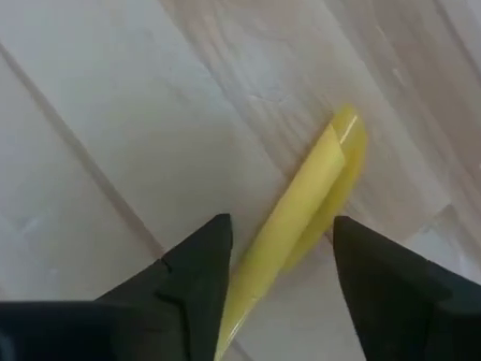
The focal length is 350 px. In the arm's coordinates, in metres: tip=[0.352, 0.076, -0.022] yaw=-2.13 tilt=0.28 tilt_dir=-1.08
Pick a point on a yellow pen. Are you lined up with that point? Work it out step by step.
Yellow pen: pixel (307, 205)
Spot straight below the gripper: (283, 229)
Offset right in the image ≈ 0.004 m
Offset up in the image ≈ 0.009 m
Image right, in the arm's axes = (cos(yaw), sin(yaw)) = (cos(-2.13), sin(-2.13)) = (-0.531, -0.848)
Image up, in the arm's axes = (-sin(yaw), cos(yaw)) = (0.848, -0.531)
Move = offset right × image right + offset up × image up = 0.004 × (-0.531, -0.848) + 0.009 × (0.848, -0.531) = (0.006, -0.008) m
New position = tip + move = (0.352, 0.076) + (0.006, -0.008) = (0.358, 0.068) m
Length of the move = √(0.006² + (-0.008)²) = 0.010 m
Lined up (within 0.02 m)? 0.010 < 0.02, so yes
